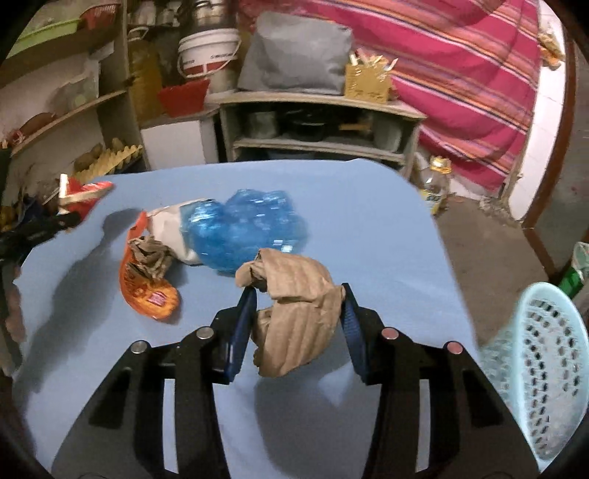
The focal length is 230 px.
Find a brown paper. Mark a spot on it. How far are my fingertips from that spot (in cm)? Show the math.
Where the fingertips would meet: pixel (296, 297), depth ≈ 12.9 cm
Brown paper: pixel (293, 331), depth ≈ 9.6 cm
Ahead = object depth − fingertip depth = 9.6 − 12.9 = -3.3 cm
Right of the fingertips ≈ -0.1 cm
Down from the fingertips ≈ 0.7 cm
Distance = √(ahead² + right² + down²) = √((-3.3)² + (-0.1)² + 0.7²) = 3.4 cm
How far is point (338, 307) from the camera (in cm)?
10.2
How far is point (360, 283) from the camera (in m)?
0.201
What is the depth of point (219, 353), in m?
0.068
